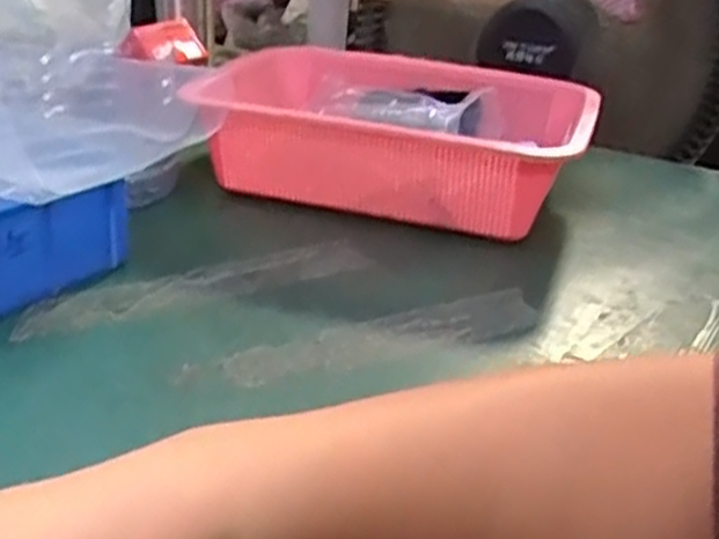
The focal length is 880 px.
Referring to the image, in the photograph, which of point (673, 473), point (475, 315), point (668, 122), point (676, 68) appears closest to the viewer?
point (673, 473)

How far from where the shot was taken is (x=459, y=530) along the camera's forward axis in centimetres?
27.7

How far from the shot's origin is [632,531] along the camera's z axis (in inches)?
11.35

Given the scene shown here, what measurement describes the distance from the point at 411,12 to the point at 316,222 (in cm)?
76.2

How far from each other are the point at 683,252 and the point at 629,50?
0.340 metres

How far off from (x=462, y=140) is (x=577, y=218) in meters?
0.165

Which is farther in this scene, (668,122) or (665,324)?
(668,122)

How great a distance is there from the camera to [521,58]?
81.9cm

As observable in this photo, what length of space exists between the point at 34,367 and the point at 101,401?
0.050m

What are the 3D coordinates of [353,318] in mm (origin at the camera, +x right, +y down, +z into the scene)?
(-3, 29, 514)

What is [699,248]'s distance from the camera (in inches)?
25.16

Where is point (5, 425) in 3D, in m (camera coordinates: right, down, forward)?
(-0.166, 0.073, 0.411)

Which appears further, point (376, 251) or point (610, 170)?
point (610, 170)

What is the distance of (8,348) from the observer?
1.523ft

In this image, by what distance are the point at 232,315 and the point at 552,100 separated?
1.151 feet

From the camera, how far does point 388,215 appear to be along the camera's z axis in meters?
0.637

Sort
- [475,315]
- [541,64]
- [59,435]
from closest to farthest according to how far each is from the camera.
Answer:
[59,435] < [475,315] < [541,64]

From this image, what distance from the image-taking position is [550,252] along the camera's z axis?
62.8cm

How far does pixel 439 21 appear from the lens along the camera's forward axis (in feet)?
4.078

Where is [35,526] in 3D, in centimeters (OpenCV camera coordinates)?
(-8.4, 6.7, 22.7)

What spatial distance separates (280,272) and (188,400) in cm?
14.2

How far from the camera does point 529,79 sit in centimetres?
74.0

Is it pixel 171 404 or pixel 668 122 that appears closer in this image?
pixel 171 404
